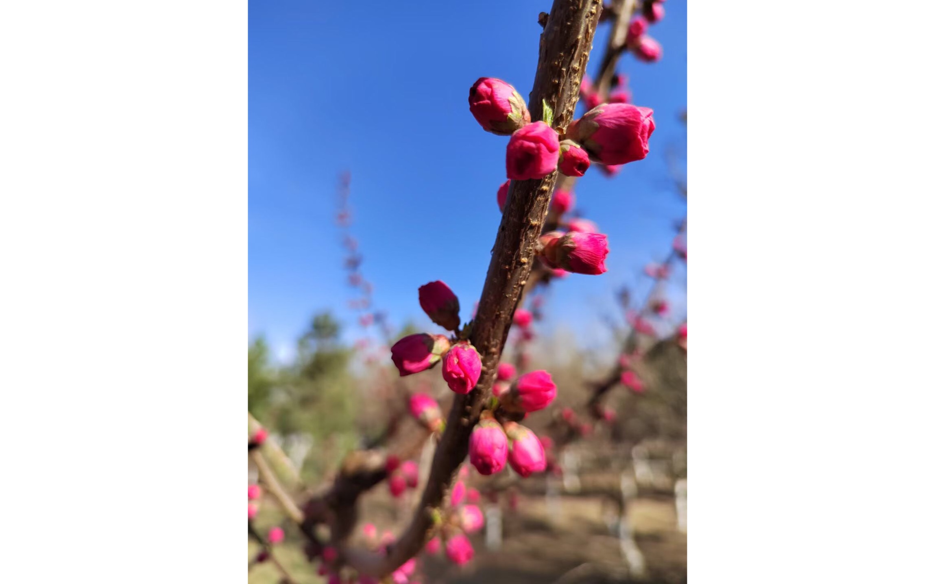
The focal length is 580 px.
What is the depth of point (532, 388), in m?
0.137
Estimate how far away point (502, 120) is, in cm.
12.0
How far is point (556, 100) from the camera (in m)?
0.121
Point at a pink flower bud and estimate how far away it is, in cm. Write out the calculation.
Location: (614, 133)
Edge pixels: (567, 135), (654, 129)
Size in pixels = √((654 − 567)² + (135 − 129)²) = 87 px
Real size ≈ 1.8 cm
Depth = focal length × real size / size in pixels = 580 × 1.8 / 87 = 12.0 cm
